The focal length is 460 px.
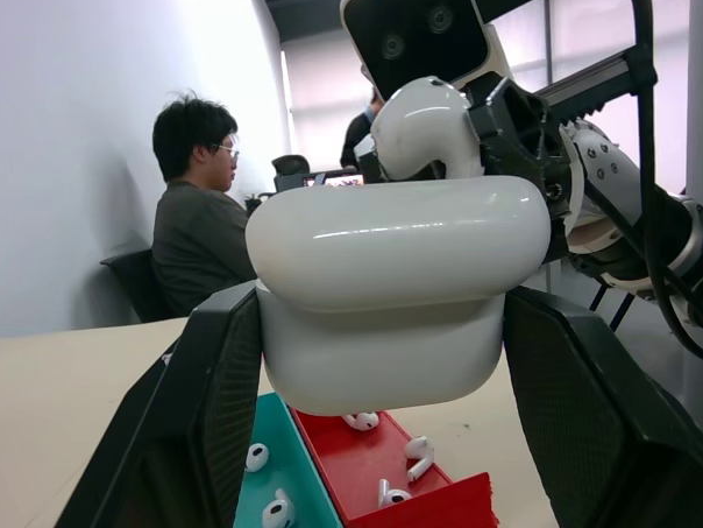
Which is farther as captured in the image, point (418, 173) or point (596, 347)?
point (418, 173)

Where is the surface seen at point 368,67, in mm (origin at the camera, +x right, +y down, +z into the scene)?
(6, -70, 162)

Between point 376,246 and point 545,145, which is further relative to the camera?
point 545,145

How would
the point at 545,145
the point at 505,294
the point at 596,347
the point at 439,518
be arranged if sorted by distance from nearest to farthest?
the point at 596,347
the point at 505,294
the point at 545,145
the point at 439,518

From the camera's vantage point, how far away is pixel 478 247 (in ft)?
0.26

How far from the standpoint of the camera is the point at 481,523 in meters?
0.22

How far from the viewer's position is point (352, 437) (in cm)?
33.5

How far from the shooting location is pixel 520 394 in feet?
0.29

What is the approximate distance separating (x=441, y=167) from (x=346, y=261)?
51mm

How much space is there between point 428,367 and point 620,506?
0.126 ft

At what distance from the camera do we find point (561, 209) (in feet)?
0.51

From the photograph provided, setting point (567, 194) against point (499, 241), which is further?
point (567, 194)

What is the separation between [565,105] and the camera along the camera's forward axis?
144 millimetres

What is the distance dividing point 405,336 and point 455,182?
3.1cm

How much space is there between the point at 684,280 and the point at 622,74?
0.17 meters

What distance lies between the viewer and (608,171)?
231 millimetres

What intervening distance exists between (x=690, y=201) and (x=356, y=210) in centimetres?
27.6

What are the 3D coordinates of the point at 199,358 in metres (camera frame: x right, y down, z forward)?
(-0.023, 0.014, 0.068)

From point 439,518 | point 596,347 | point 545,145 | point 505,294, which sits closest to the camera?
point 596,347

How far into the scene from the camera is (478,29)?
0.15 meters

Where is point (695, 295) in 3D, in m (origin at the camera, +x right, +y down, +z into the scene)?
(0.190, 0.017, 0.251)

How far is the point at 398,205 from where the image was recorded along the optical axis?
0.08m

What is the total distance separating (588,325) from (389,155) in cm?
6.4
